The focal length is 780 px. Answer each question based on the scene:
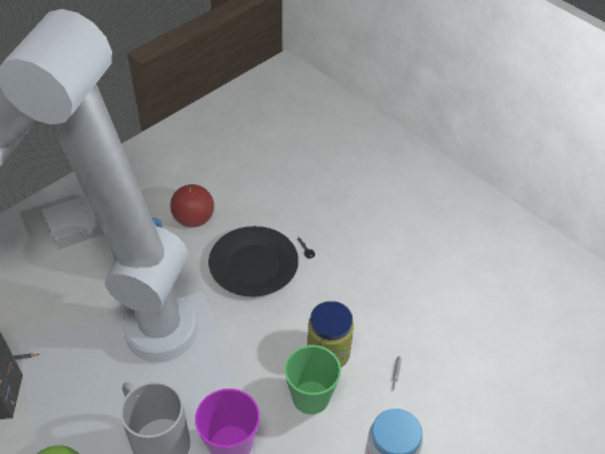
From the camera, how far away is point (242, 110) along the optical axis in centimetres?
158.9

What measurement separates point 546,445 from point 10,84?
866 mm

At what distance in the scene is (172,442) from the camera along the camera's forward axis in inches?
41.19

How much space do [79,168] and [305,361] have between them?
434 millimetres

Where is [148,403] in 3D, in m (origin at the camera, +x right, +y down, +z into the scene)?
(-0.215, 0.248, 1.100)

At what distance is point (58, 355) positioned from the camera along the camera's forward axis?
3.979 ft

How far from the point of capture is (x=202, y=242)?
4.478 feet

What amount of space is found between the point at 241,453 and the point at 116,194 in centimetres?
39.0

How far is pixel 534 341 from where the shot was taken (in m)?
1.246

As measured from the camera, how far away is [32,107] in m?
0.860

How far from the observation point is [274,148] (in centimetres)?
151.9

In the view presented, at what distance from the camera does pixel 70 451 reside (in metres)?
1.047

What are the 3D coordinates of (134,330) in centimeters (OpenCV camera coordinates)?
(-25.7, 15.9, 120.4)

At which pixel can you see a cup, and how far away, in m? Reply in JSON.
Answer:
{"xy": [311, 377], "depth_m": 1.180}

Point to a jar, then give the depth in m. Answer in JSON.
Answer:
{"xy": [331, 329], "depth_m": 1.133}

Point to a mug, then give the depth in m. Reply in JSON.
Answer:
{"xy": [154, 418], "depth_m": 1.136}
